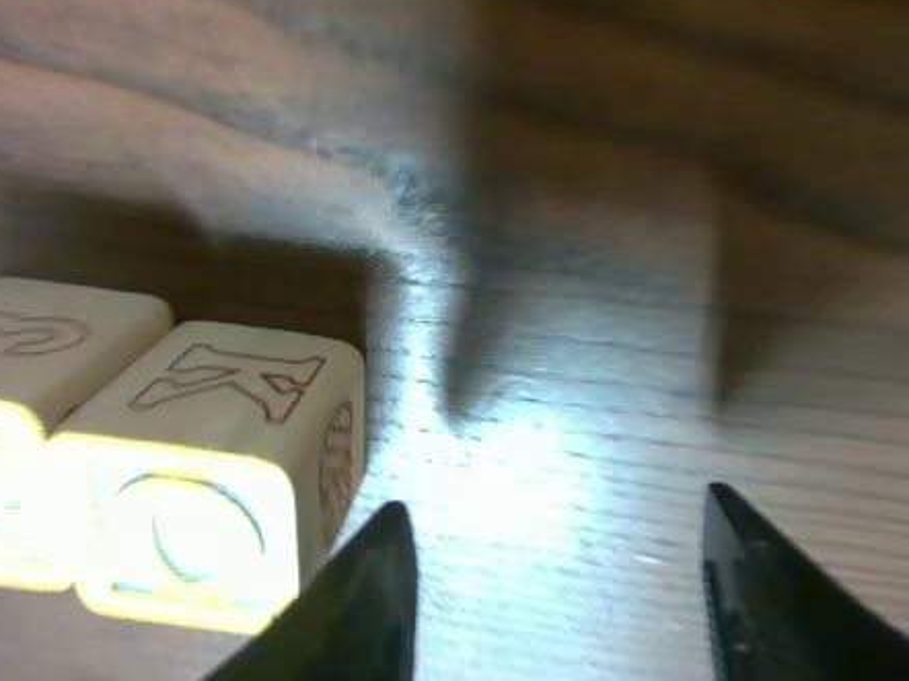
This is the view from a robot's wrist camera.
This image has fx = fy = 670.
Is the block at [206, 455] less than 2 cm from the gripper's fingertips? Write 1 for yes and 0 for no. 0
